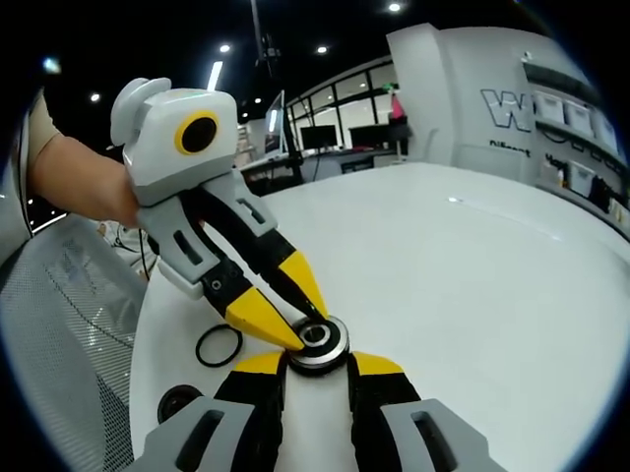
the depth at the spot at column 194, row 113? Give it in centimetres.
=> 7.5 centimetres
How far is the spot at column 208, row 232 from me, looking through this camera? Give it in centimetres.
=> 40.2 centimetres
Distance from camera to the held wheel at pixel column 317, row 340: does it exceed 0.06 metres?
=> yes
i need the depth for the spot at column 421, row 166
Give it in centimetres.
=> 82.2 centimetres
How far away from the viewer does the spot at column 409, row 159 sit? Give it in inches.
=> 80.8 inches
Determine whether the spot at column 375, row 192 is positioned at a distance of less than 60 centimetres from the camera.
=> yes
